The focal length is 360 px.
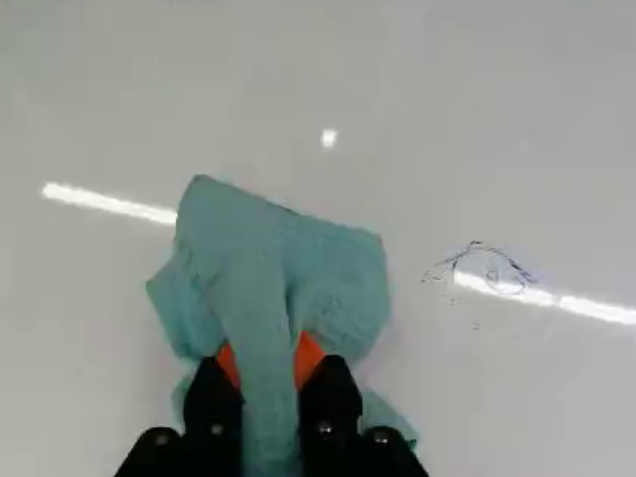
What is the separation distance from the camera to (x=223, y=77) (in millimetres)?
333

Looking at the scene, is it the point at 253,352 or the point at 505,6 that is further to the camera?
the point at 505,6

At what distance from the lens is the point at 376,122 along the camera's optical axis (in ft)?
1.086

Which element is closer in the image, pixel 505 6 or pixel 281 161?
pixel 281 161

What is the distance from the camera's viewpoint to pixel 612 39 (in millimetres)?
410

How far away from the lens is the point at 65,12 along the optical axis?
34.4cm

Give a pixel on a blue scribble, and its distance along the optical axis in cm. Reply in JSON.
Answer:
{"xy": [495, 273], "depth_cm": 28.3}

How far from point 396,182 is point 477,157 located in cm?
7.5

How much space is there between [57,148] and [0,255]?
9.9 cm

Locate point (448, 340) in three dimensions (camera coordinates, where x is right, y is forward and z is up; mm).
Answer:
(89, 254, -71)

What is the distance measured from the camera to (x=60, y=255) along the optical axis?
0.241m

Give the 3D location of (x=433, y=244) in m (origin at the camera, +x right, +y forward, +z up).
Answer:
(0.086, 0.287, -0.006)

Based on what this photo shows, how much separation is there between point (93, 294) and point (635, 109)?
487mm

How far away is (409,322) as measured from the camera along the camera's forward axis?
257 millimetres

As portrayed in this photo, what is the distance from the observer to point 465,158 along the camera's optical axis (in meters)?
0.325

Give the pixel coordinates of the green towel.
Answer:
(339,273)

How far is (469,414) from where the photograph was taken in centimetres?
23.1

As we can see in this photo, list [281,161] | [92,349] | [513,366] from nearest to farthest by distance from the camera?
[92,349] → [513,366] → [281,161]

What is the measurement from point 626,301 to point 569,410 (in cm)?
9.9
